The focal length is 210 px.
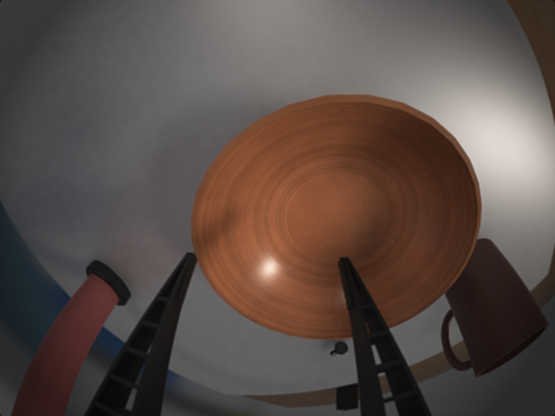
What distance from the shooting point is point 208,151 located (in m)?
0.141

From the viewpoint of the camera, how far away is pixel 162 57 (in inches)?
4.29

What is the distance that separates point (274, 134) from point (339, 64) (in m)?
0.064

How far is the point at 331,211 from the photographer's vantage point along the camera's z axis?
14.7cm

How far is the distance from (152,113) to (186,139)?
3.6 centimetres

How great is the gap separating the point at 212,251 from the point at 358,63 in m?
0.146

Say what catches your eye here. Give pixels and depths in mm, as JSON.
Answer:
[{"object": "mug", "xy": [482, 308], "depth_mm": 100}, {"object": "bowl", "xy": [332, 208], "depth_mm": 145}, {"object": "bolt", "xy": [339, 348], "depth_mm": 233}]

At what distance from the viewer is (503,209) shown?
0.403ft

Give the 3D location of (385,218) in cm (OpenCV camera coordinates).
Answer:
(7.9, 0.8, 14.3)

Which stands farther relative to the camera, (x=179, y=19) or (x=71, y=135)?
(x=71, y=135)

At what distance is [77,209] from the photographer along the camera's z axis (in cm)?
19.8

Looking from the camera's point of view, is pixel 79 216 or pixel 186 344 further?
pixel 186 344

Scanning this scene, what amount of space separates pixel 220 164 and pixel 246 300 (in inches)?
4.16

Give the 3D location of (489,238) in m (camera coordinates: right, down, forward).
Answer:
(0.214, 0.031, 0.140)

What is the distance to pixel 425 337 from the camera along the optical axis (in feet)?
0.765

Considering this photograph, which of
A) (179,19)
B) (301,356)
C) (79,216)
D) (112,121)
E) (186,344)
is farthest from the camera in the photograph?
(186,344)

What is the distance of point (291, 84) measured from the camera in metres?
0.113

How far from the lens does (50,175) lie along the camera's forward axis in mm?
180
